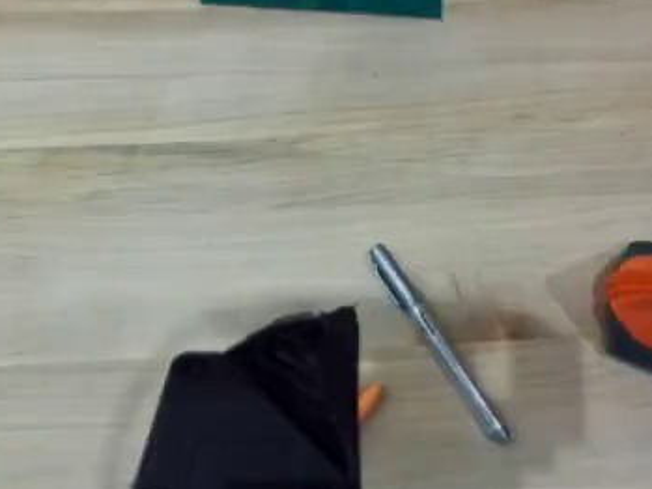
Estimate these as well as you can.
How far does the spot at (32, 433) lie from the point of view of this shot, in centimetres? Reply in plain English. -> The camera sees the spot at (32, 433) at a depth of 41.5 centimetres.
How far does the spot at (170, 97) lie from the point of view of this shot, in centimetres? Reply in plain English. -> The camera sees the spot at (170, 97) at a depth of 45.4 centimetres.
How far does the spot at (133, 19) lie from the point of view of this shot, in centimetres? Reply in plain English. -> The camera sees the spot at (133, 19) at a depth of 46.5 centimetres.
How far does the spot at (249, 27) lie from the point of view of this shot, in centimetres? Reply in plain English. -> The camera sees the spot at (249, 27) at a depth of 46.3 centimetres.
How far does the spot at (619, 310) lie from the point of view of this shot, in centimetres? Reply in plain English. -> The camera sees the spot at (619, 310) at a depth of 38.6 centimetres.
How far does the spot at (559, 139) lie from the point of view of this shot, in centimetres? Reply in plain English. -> The camera sees the spot at (559, 139) at a depth of 44.4 centimetres.
